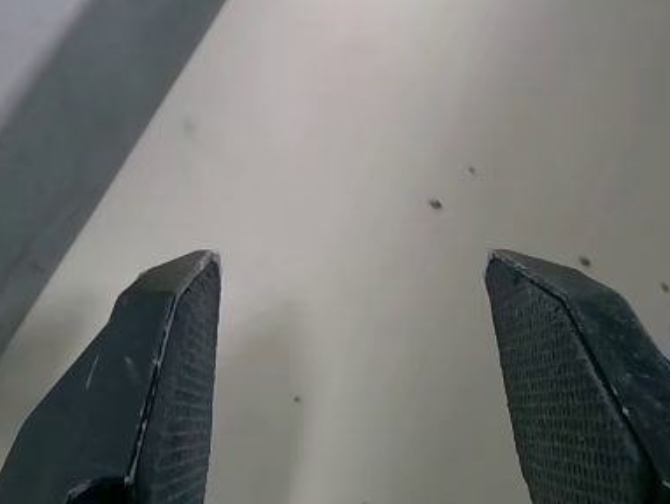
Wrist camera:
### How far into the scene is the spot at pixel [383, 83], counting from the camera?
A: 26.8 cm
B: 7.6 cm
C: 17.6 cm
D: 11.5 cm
C

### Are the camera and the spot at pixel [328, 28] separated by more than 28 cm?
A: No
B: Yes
A

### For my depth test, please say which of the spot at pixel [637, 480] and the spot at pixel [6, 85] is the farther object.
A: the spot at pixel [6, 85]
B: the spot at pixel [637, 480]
A

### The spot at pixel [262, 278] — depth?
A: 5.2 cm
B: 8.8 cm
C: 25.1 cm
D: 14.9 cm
D

